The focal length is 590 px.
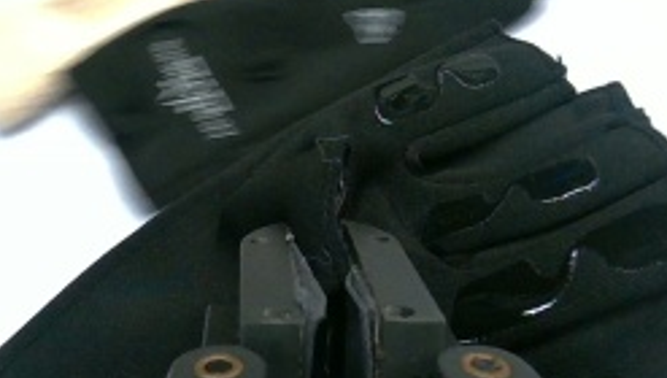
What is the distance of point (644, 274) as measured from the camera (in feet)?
0.43

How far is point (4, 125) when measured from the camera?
243 millimetres

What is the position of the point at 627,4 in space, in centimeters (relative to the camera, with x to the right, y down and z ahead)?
(12.2, -7.6, 26.8)

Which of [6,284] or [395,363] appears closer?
[395,363]

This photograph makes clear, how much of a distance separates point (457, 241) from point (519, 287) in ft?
0.06

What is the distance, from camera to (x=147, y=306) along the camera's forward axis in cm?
12.8

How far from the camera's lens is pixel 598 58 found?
253 mm

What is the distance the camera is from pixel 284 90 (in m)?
0.23

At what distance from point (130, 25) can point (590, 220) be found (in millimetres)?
199

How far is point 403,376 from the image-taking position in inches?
2.94

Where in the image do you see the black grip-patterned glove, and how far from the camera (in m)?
(506,187), 0.149 m

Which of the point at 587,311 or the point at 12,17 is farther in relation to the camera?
the point at 12,17

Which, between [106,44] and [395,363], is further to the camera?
[106,44]

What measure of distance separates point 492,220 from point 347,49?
12.2 cm

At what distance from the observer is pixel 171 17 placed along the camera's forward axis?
24.9 cm

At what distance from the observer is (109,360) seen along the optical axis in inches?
4.94

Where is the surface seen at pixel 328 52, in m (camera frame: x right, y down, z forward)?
(-0.003, -0.054, 0.243)

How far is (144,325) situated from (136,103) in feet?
0.43
